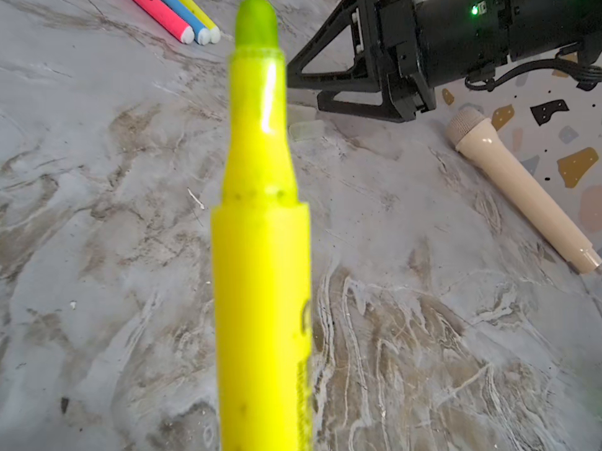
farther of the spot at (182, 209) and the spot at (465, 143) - the spot at (465, 143)
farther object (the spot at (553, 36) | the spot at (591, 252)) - the spot at (591, 252)
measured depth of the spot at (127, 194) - 0.264 metres
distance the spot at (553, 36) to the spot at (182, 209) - 0.264 metres
